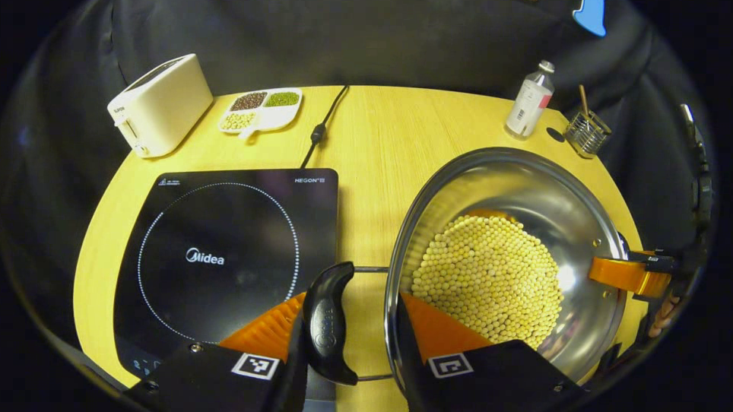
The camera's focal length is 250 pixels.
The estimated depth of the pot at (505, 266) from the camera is 19.5cm.
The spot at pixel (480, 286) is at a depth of 18.5cm.
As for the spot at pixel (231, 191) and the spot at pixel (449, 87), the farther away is the spot at pixel (449, 87).
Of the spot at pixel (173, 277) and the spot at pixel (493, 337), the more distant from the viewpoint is the spot at pixel (173, 277).
